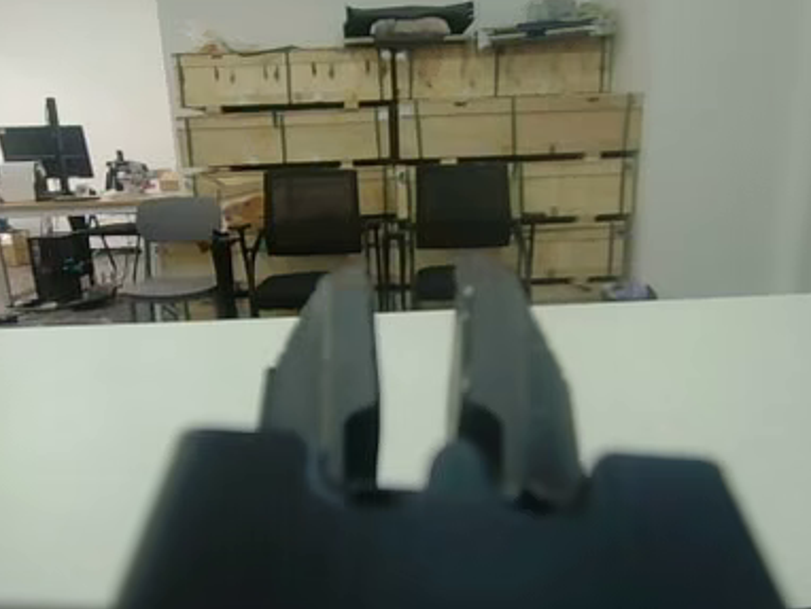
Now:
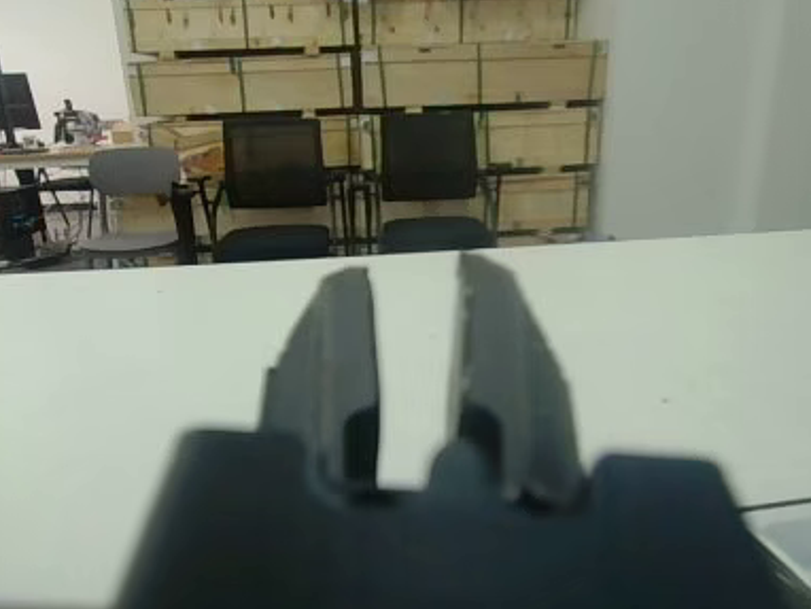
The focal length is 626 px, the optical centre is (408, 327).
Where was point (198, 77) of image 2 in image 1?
[242, 130]
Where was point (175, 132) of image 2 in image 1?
[218, 182]
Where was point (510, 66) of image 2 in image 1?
[544, 119]
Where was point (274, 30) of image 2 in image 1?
[316, 86]
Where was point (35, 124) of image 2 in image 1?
[88, 173]
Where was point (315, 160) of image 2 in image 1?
[351, 209]
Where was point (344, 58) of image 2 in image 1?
[382, 112]
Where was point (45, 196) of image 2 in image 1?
[94, 240]
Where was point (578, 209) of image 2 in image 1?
[613, 258]
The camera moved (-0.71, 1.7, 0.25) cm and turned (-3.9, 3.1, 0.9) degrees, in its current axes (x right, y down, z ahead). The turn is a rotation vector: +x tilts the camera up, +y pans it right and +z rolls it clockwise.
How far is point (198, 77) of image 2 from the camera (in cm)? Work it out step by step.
Match in image 1: (242, 130)
Lens distortion: small
With the camera's turn undone = (242, 130) rotated by (3.9, -3.1, -0.9) degrees = (197, 81)
Disparity in y = 81 − 77 = 4 px, too small to triangulate
Estimated depth ≈ 278.1 cm
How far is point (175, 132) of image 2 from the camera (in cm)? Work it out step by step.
Match in image 1: (218, 182)
Lens distortion: small
With the camera's turn undone = (218, 182) rotated by (3.9, -3.1, -0.9) degrees = (174, 137)
Disparity in y = 137 − 132 = 5 px, too small to triangulate
Estimated depth ≈ 279.4 cm
